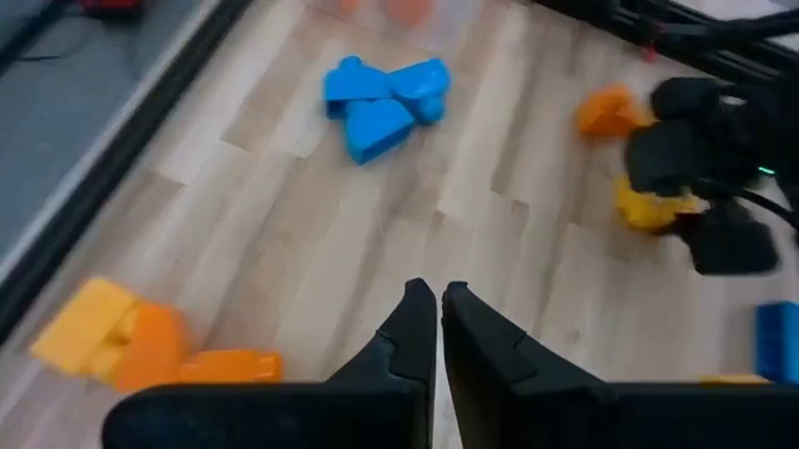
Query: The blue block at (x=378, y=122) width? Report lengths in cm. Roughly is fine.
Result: approximately 6 centimetres
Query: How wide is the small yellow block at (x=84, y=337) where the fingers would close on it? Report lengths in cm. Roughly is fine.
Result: approximately 5 centimetres
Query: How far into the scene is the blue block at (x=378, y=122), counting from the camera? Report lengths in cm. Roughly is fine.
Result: approximately 38 centimetres
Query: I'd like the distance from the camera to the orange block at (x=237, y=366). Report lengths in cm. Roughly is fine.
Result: approximately 30 centimetres
